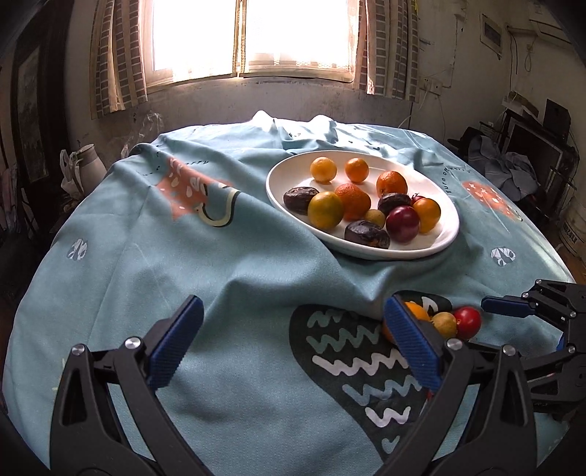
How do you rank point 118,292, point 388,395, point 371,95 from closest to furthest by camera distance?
point 388,395 < point 118,292 < point 371,95

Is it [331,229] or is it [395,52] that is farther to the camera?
[395,52]

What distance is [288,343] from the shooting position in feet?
0.501

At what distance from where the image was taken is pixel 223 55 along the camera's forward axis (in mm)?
739

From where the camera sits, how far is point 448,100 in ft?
3.043

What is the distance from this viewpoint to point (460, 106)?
36.59 inches

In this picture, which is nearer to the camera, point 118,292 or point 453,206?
point 118,292

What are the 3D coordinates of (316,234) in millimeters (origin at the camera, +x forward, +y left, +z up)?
(191, -20, -2)

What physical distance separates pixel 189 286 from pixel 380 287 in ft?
0.512

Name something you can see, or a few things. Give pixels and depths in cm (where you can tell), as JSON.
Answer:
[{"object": "wrinkled light-blue patterned cloth", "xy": [227, 256], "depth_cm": 20.6}, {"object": "white jug", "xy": [86, 163]}, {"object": "white oval plate", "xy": [445, 214], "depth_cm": 24.4}, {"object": "loose fruits", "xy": [467, 322], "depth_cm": 13.5}]

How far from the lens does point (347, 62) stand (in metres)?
0.832

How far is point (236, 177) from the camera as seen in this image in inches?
11.99

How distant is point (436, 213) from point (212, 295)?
24.5 cm

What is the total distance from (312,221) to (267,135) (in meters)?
0.355

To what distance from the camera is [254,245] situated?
0.676 feet

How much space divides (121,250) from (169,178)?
149 millimetres

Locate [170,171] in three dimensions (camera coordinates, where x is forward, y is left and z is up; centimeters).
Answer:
(30.3, 19.0, 9.4)

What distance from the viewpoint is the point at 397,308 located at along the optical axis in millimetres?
96
